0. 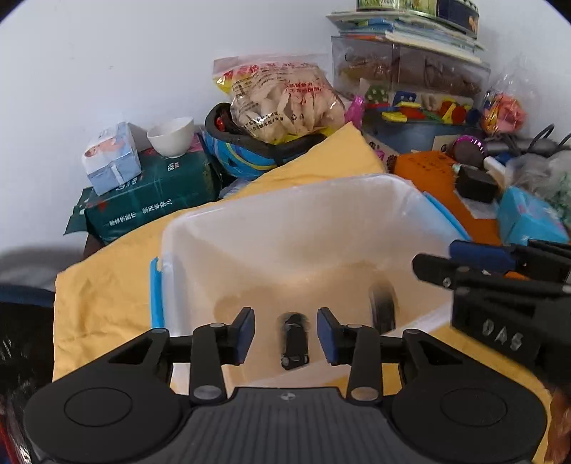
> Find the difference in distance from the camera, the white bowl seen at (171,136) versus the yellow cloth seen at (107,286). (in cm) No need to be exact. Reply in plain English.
The white bowl seen at (171,136) sits deeper in the scene than the yellow cloth seen at (107,286), by 11cm.
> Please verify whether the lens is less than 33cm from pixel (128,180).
nope
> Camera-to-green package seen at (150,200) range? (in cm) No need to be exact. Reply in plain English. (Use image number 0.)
The green package seen at (150,200) has a depth from the camera of 43cm.
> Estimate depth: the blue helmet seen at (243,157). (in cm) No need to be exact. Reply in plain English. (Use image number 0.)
The range from the camera to the blue helmet seen at (243,157) is 48cm.
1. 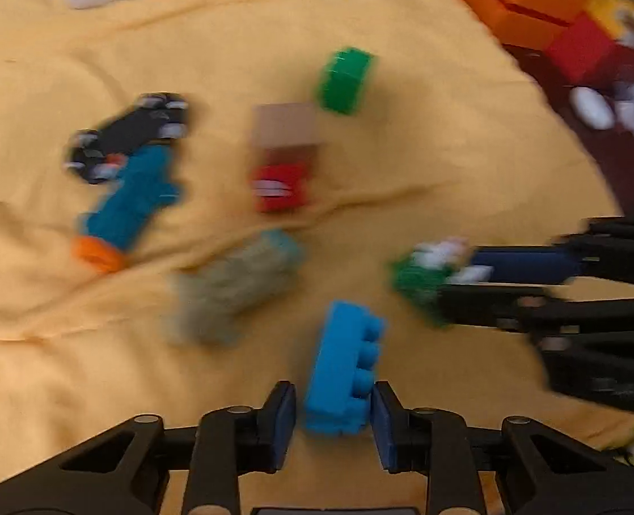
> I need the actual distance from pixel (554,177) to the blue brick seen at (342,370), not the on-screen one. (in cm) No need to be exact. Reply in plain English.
Pixel (554,177) and the blue brick seen at (342,370) sit about 23cm from each other.
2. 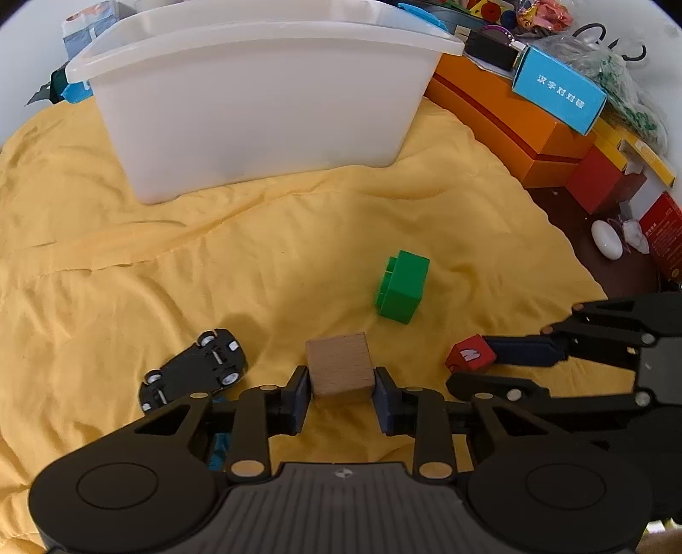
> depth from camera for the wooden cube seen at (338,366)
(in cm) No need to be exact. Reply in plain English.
In this image, the depth of the wooden cube seen at (338,366) is roughly 13cm.
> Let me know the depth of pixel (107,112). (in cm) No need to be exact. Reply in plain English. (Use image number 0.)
The distance between the lens and pixel (107,112) is 43cm.
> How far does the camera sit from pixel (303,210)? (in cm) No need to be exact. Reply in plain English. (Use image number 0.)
Pixel (303,210) appears at a camera distance of 28cm.
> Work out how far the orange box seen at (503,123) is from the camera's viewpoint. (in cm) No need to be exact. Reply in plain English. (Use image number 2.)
The orange box seen at (503,123) is at a depth of 29cm.
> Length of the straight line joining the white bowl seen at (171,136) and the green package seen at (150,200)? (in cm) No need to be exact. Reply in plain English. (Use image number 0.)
From the white bowl seen at (171,136) to the green package seen at (150,200) it is 12cm.
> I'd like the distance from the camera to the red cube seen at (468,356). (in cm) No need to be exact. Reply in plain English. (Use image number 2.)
The red cube seen at (468,356) is at a depth of 16cm.
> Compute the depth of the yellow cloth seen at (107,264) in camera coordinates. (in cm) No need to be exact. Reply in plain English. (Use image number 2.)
Seen from the camera, the yellow cloth seen at (107,264) lies at a depth of 17cm.
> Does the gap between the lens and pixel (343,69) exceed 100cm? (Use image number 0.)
nope
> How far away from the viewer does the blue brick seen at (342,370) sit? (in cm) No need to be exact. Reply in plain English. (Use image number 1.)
Measured from the camera, the blue brick seen at (342,370) is 13cm away.
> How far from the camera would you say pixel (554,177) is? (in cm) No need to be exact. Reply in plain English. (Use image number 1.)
The distance from the camera to pixel (554,177) is 27cm.
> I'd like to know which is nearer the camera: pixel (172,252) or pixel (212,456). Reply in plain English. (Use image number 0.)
Checking pixel (172,252) against pixel (212,456), the one with less depth is pixel (212,456).
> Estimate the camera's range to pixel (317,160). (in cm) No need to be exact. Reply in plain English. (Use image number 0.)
The distance between the lens and pixel (317,160) is 43cm.
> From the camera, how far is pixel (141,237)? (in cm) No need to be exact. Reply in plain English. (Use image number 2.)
From the look of it, pixel (141,237) is 18cm from the camera.
